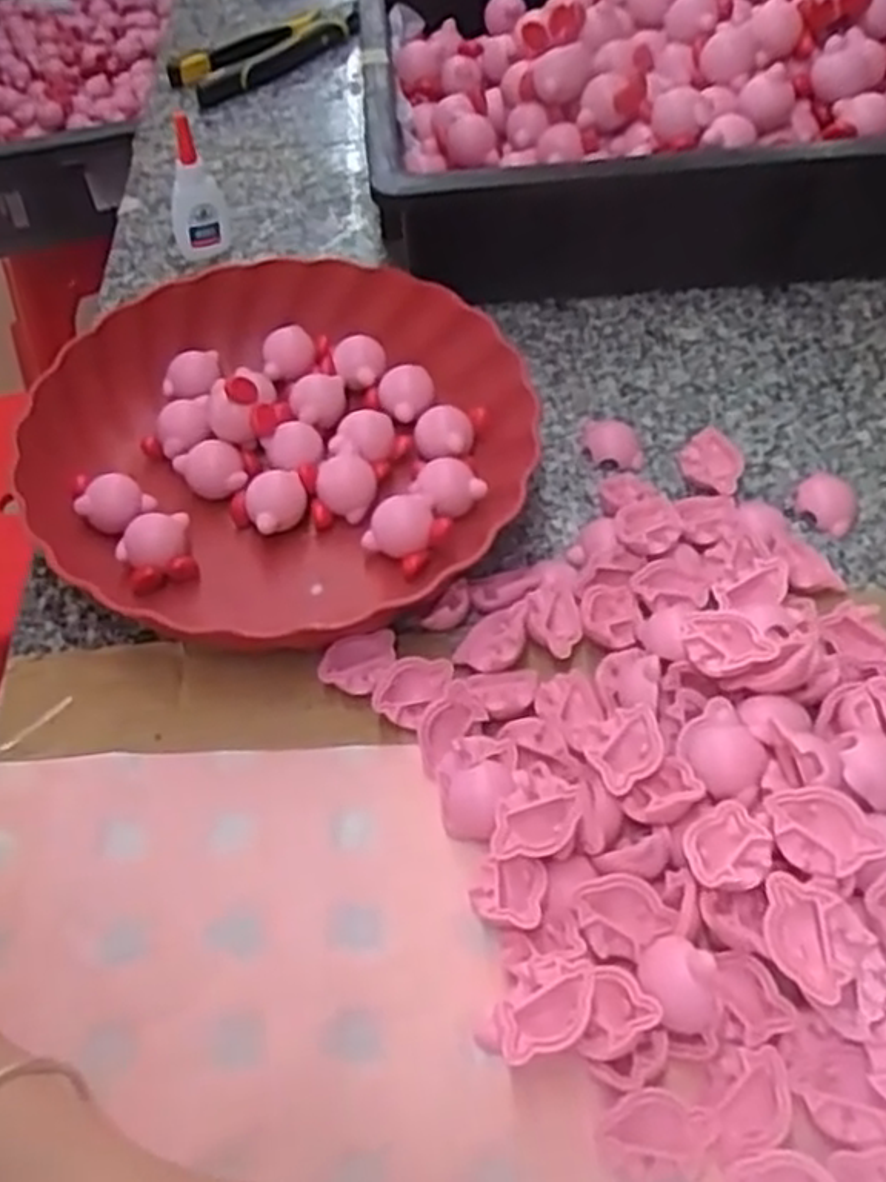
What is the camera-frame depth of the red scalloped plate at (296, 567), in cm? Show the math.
Edge pixels: (15, 445), (540, 445)
Physical size across the view ≈ 25.8 cm
Size in pixels = 540 - 15 = 525 px
Focal length ≈ 1030 px
Distance = focal length * physical size / size in pixels = 1030 * 25.8 / 525 = 50.6 cm
